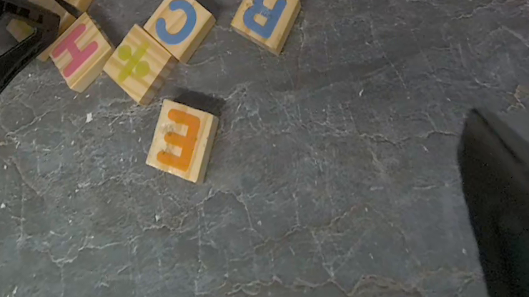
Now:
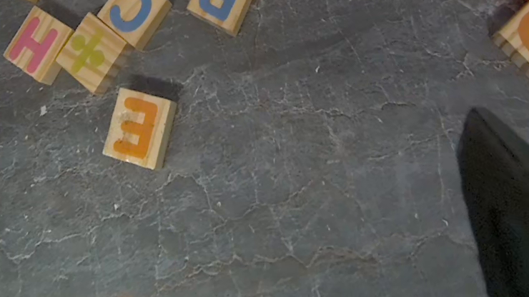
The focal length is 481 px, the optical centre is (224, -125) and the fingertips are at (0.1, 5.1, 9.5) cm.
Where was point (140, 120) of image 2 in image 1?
[183, 133]
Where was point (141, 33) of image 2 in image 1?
[185, 47]
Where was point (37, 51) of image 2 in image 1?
[77, 57]
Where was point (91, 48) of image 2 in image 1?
[137, 59]
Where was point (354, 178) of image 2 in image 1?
[399, 207]
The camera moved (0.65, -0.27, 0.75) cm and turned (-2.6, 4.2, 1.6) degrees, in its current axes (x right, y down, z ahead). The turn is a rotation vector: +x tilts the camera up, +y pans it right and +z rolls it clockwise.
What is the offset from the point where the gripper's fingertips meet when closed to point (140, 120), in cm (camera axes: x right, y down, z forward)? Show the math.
Same point in image 1: (183, 133)
Lens distortion: small
Corrected for the turn = (183, 133) rotated by (2.6, -4.2, -1.6) degrees = (155, 109)
Shift in x = 155 - 140 = 15 px
Pixels from centre = 155 - 224 = -69 px
Depth = (focal length × move right - pixels from centre × move ahead) / shift = (481 × 0.65 - (-69) × 0.75) / 15 = (312.65 - (-51.75)) / 15 = 364.4 / 15 = 24.3 cm
Right of the camera ≈ -4.2 cm
Down from the camera ≈ 11.6 cm
From the fingertips = (right, down, depth) - fingertips = (-4.2, 11.6, 24.3) - (0.1, 5.1, 9.5) = (-4.3, 6.5, 14.8) cm
Is that point where the fingertips would close? no
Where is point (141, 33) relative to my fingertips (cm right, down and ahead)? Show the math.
Same point in image 1: (185, 47)
Lens distortion: small
Corrected for the turn = (185, 47) rotated by (2.6, -4.2, -1.6) degrees = (155, 26)
Shift in x = 155 - 141 = 14 px
Pixels from centre = 155 - 224 = -69 px
Depth = (focal length × move right - pixels from centre × move ahead) / shift = (481 × 0.65 - (-69) × 0.75) / 14 = (312.65 - (-51.75)) / 14 = 364.4 / 14 = 26.0 cm
Right of the camera ≈ -4.5 cm
Down from the camera ≈ 8.0 cm
From the fingertips = (right, down, depth) - fingertips = (-4.5, 8.0, 26.0) - (0.1, 5.1, 9.5) = (-4.6, 2.9, 16.5) cm
Is that point where the fingertips would close? no
